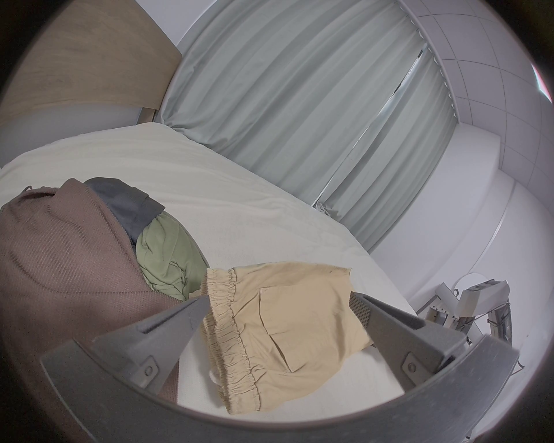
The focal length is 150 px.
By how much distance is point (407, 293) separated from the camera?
4.497 feet

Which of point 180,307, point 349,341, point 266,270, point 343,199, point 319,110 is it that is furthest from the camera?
point 343,199

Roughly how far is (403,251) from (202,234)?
226.3cm

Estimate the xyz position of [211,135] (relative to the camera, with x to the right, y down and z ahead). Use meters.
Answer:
(-0.436, -0.578, 0.870)

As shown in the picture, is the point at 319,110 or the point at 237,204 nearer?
the point at 237,204

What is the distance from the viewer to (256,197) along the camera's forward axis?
655 mm

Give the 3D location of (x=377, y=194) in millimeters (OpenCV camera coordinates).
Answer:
(1119, -304, 1460)

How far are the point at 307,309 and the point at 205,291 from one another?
7.31 inches

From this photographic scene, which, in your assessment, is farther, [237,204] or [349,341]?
[237,204]

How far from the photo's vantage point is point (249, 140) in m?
0.970

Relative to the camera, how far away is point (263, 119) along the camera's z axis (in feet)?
3.016

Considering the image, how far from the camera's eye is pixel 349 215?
159.4 cm

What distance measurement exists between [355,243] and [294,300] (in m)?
1.154

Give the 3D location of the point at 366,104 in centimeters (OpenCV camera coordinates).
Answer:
(73.6, -96.9, 92.1)

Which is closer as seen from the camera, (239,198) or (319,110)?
(239,198)

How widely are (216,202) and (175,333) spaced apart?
15.48 inches

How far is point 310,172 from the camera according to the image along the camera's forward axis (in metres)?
1.204

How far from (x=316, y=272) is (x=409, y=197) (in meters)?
2.119

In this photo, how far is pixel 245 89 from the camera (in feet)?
2.496

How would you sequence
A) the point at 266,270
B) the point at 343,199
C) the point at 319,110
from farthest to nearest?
the point at 343,199 → the point at 319,110 → the point at 266,270

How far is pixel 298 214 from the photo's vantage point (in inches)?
33.20

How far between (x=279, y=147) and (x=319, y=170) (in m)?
0.400

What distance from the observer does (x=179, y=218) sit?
27.1cm
